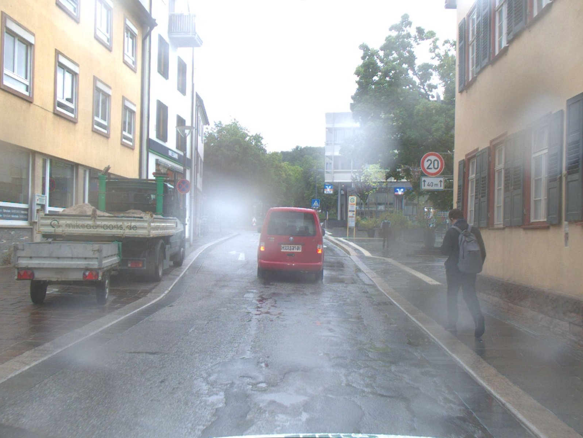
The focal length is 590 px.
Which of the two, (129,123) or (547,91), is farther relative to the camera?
(129,123)

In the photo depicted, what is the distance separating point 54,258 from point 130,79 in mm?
18055

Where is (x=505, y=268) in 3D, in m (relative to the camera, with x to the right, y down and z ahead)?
(3.81, 0.85, 10.42)

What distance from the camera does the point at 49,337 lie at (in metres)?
8.98

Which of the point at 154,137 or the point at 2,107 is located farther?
the point at 154,137

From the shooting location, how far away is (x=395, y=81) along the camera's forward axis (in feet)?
64.5

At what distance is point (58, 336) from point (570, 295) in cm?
730

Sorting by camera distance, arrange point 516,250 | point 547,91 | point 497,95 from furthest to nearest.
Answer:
point 497,95, point 516,250, point 547,91

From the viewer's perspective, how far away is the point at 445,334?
8182mm

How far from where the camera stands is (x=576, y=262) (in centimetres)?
754

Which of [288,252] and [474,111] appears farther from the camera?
[288,252]

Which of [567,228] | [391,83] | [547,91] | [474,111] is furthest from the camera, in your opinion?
[391,83]

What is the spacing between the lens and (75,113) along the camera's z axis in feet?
66.2

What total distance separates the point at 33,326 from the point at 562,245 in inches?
303

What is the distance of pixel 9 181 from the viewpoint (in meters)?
27.2

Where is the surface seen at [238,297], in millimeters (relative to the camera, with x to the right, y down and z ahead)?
(-1049, 1485, 11709)

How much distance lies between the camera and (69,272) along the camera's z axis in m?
9.12

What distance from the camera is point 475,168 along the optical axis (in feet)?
48.0

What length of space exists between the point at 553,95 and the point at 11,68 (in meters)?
13.8

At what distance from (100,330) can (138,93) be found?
771 inches

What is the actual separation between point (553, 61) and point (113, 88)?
18.9 meters

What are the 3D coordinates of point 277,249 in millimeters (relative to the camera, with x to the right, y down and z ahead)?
(-336, 712, 14397)

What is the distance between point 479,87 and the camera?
40.7 feet
